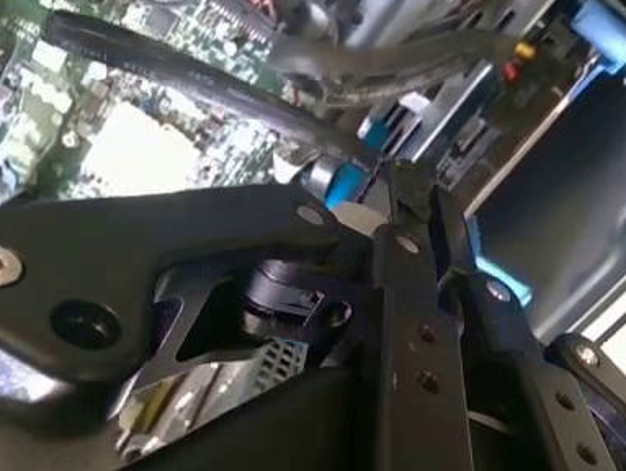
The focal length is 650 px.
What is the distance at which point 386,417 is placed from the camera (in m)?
0.073

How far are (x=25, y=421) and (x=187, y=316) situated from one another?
0.029 metres

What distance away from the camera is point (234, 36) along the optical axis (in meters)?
0.305

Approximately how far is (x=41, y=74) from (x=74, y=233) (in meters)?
0.275

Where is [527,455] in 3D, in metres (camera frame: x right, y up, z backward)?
(0.028, -0.029, -0.081)

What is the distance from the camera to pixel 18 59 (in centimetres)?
32.7

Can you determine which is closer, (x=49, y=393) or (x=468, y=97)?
(x=49, y=393)

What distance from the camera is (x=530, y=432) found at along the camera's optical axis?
82 millimetres

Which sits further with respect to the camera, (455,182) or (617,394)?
(455,182)

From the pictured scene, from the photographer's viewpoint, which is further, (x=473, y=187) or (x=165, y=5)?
(x=165, y=5)

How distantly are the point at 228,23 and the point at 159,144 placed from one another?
6.9 cm

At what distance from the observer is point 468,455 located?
2.87 inches

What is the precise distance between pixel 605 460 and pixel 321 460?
0.037 meters

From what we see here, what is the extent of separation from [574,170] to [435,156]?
0.098 meters

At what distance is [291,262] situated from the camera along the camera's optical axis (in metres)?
0.104

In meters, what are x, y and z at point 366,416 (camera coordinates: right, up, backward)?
(0.006, -0.021, -0.077)

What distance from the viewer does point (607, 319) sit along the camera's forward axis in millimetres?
179

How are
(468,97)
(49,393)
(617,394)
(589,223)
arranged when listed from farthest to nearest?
(589,223)
(468,97)
(617,394)
(49,393)

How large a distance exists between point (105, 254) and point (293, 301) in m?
0.033

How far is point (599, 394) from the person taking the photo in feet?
0.332

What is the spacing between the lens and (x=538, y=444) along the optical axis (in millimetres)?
79

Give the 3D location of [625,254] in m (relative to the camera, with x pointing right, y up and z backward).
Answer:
(0.096, -0.006, -0.190)

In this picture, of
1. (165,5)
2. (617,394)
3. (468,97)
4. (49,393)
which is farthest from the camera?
(165,5)
